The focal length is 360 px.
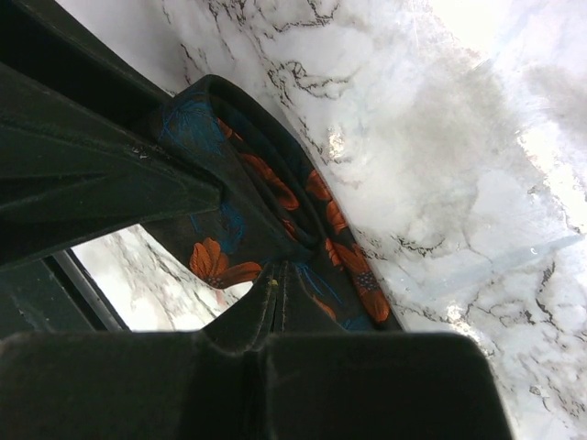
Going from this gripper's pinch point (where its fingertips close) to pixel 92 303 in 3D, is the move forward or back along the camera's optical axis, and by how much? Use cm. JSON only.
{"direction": "forward", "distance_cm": 11.9}

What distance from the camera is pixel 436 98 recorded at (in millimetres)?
134

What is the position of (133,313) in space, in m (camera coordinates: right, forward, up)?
(-0.112, 0.246, -0.063)

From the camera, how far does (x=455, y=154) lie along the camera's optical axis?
13.8 centimetres

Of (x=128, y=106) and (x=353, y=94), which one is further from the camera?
(x=353, y=94)

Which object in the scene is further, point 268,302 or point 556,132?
point 556,132

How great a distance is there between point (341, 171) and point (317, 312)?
8.1 centimetres

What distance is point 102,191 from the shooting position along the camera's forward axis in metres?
0.111

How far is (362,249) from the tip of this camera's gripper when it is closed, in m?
0.041

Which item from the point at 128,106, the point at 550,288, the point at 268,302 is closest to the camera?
the point at 268,302

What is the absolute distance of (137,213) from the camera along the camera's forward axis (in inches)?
4.83

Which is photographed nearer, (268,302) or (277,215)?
(268,302)

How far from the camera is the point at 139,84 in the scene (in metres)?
0.117

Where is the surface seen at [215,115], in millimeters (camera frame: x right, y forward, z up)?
(-27, 123, 37)

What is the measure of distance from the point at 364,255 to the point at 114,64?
123mm

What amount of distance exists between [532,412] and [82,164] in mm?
205

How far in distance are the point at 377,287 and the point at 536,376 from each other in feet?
0.255

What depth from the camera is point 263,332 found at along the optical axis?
0.259 ft

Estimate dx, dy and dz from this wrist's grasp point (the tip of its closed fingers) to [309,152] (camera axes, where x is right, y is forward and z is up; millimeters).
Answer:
(12, 11, 50)

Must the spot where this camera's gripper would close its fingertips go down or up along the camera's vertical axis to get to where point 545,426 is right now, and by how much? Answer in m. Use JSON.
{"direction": "down", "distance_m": 0.073}

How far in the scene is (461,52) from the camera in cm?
12.6

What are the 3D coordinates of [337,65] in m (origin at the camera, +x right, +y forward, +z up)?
(0.016, 0.143, 0.063)

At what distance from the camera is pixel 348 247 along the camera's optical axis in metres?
0.161

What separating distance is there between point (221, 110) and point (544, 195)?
121 millimetres

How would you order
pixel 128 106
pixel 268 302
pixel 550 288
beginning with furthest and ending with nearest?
pixel 550 288 > pixel 128 106 > pixel 268 302

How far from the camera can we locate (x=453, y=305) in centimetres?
15.8

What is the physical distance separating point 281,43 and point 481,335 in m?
0.153
